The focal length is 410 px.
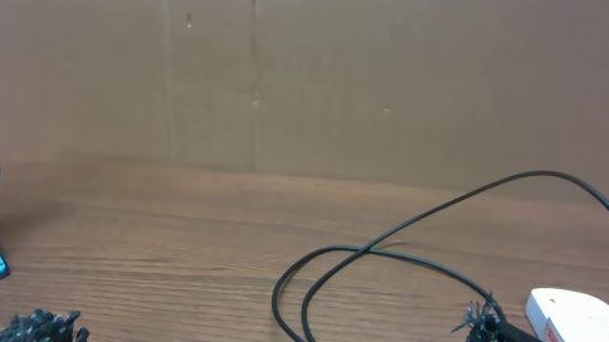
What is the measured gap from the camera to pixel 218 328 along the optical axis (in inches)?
13.50

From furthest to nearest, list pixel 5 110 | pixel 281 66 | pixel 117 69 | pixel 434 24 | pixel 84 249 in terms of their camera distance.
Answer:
pixel 5 110
pixel 117 69
pixel 281 66
pixel 434 24
pixel 84 249

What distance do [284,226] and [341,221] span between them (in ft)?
0.242

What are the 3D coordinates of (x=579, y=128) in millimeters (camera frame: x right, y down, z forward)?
(365, -56, 573)

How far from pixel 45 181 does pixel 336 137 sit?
454 mm

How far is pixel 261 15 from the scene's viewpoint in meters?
0.581

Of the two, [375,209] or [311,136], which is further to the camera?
[311,136]

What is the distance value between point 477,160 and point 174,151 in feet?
1.549

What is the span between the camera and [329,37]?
22.74 inches

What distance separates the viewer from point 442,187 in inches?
24.72

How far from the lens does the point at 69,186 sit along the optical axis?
58.9 centimetres

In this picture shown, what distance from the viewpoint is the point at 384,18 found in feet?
1.836

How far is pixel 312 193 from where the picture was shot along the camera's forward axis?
599 mm

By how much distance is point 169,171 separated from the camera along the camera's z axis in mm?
651

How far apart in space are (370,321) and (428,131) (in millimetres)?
328

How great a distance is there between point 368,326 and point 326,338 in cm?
4.1

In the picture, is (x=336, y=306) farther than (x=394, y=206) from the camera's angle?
No

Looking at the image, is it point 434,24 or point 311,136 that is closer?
point 434,24

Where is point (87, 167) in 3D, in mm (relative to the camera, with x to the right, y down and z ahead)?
(-365, -6, 657)

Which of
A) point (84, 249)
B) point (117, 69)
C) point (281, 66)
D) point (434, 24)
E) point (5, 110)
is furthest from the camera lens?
point (5, 110)

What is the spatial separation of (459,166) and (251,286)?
371mm

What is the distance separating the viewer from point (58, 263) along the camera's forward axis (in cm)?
41.5

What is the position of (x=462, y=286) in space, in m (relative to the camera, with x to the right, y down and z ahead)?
(0.156, 0.115, 0.416)
